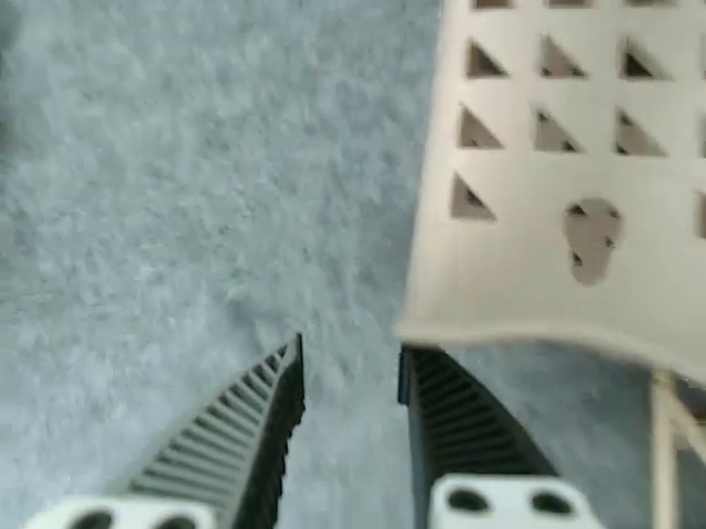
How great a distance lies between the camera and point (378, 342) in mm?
186

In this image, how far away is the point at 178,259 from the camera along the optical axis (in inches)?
7.82

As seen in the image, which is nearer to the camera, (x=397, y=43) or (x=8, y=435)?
(x=397, y=43)

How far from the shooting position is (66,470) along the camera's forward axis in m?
0.221

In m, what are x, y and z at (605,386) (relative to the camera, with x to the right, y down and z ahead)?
(0.086, 0.037, 0.170)

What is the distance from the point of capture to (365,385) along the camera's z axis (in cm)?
18.9

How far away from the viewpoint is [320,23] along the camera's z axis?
0.182m

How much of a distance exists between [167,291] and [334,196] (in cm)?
7.8

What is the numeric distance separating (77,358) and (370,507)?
0.445 ft

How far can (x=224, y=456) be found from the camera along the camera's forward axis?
0.086m

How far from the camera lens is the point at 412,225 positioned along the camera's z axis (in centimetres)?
18.2

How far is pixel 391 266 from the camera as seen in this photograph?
0.600 ft

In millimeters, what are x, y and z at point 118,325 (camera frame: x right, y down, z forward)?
(-95, 20, 205)

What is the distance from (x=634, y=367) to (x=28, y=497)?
0.260 metres

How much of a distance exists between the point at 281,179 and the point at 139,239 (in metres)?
0.064
